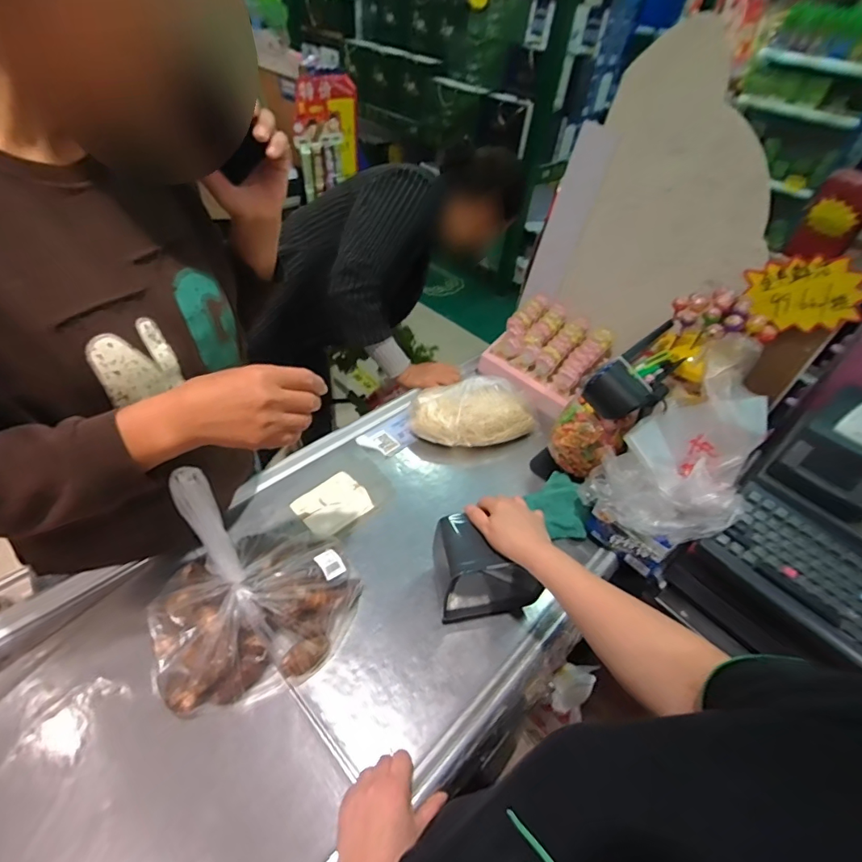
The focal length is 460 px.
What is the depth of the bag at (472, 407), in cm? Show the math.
Endpoints: (410, 429), (525, 400)
True size ≈ 23.9 cm
Apparent size = √((525 − 410)² + (429 − 400)²) = 119 px
Depth = focal length × true size ÷ apparent size = 460 × 23.9 ÷ 119 = 92.4 cm
